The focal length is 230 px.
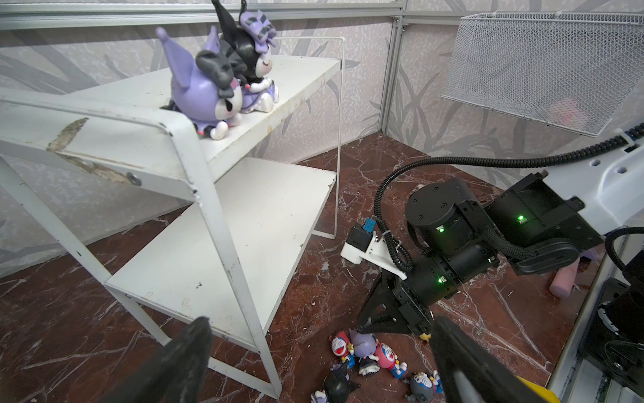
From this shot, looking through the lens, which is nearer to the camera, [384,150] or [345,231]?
[345,231]

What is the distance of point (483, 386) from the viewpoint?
0.07 metres

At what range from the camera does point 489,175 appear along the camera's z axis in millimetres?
738

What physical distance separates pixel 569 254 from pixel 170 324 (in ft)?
1.77

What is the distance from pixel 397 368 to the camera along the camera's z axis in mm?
321

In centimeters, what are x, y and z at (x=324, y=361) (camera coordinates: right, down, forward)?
(0.5, 22.9, 34.3)

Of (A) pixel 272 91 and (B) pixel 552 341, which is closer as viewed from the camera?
(A) pixel 272 91

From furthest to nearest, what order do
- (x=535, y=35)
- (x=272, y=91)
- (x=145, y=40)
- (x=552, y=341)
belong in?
(x=535, y=35) > (x=145, y=40) > (x=552, y=341) > (x=272, y=91)

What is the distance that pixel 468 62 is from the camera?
651mm

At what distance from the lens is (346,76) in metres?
0.78

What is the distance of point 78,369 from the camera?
336 mm

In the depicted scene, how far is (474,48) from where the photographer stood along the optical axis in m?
0.63

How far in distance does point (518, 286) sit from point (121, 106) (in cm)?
60.0

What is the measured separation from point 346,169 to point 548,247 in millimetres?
554

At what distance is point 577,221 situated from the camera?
0.21 m

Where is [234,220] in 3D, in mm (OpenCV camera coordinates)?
(-126, 27, 331)

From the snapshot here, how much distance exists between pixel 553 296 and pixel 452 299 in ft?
0.61
